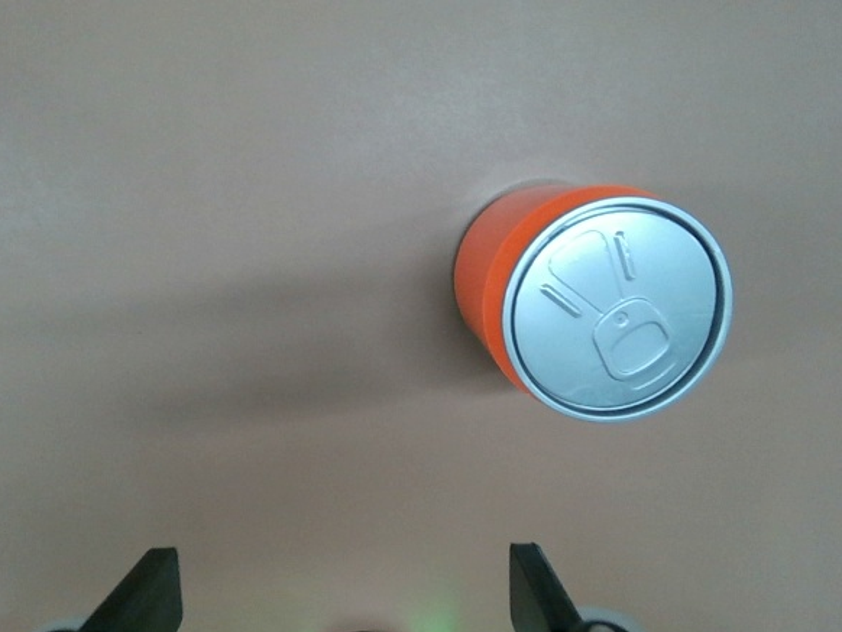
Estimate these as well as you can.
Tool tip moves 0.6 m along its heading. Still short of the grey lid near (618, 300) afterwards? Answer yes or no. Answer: No
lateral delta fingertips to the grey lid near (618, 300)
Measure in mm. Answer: Estimate: 180 mm to the right.
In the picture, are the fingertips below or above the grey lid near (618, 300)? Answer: The fingertips appear below the grey lid near (618, 300) in the picture.
